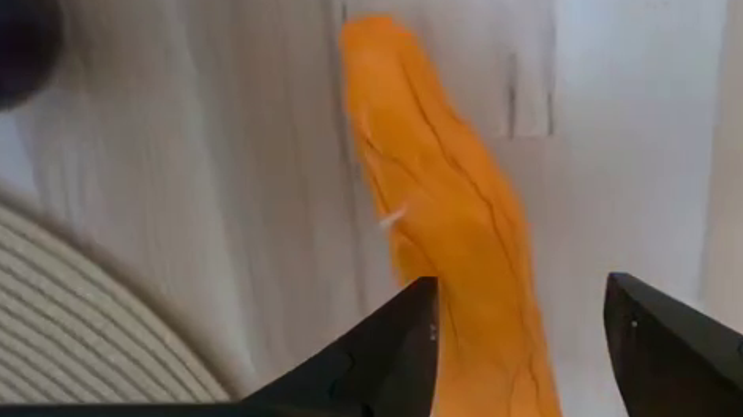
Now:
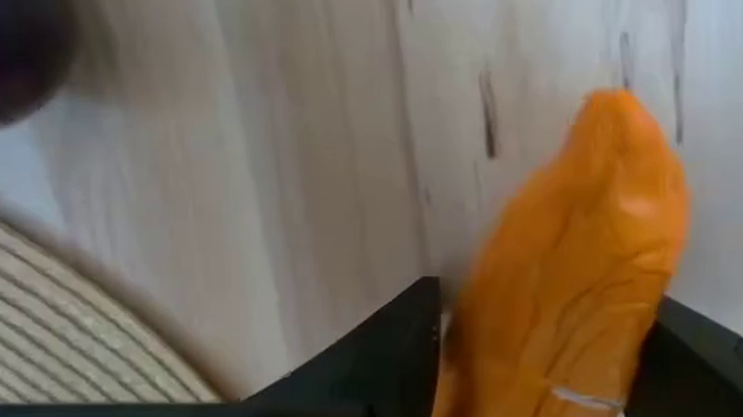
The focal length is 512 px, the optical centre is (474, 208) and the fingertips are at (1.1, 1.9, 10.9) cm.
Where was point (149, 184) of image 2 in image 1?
[121, 164]
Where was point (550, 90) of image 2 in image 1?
[457, 94]
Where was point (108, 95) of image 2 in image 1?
[79, 85]
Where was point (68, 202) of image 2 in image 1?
[46, 177]
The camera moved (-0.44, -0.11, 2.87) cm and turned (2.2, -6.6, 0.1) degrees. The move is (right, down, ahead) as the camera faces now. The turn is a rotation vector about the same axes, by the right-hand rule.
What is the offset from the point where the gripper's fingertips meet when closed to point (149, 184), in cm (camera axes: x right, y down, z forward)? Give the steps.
Match in image 1: (121, 164)
Lens distortion: small
With the camera's turn undone = (121, 164) rotated by (-2.2, 6.6, -0.1) degrees = (203, 187)
Disparity in x = 203 − 149 = 54 px
Pixels from centre = 203 − 474 = -271 px
Depth = (focal length × move right − pixels from centre × move ahead) / disparity = (512 × (-0.44) − (-271) × 2.87) / 54 = (-225.28 − (-777.77)) / 54 = 552.49 / 54 = 10.2 cm
Right of the camera = (x − centre x) × depth / focal length = (149 − 474) × 10.2 / 512 = -6.5 cm
Down from the camera = (y − centre y) × depth / focal length = (184 − 208) × 10.2 / 512 = -0.5 cm
From the fingertips = (right, down, depth) − fingertips = (-6.5, -0.5, 10.2) − (1.1, 1.9, 10.9) = (-7.6, -2.4, -0.7) cm
Would closing now pinch that exact spot? no
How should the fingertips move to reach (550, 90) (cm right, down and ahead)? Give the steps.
Match in image 1: (457, 94)
Lens distortion: small
With the camera's turn undone = (457, 94) rotated by (-2.2, 6.6, -0.1) degrees = (516, 114)
Disparity in x = 516 − 550 = -34 px
Pixels from centre = 516 − 474 = 42 px
Depth = (focal length × move right − pixels from centre × move ahead) / disparity = (512 × (-0.44) − 42 × 2.87) / (-34) = (-225.28 − 120.54) / (-34) = -345.82 / (-34) = 10.2 cm
Right of the camera = (x − centre x) × depth / focal length = (550 − 474) × 10.2 / 512 = 1.5 cm
Down from the camera = (y − centre y) × depth / focal length = (90 − 208) × 10.2 / 512 = -2.4 cm
From the fingertips = (right, down, depth) − fingertips = (1.5, -2.4, 10.2) − (1.1, 1.9, 10.9) = (0.4, -4.3, -0.7) cm
Would closing now pinch that exact spot? no
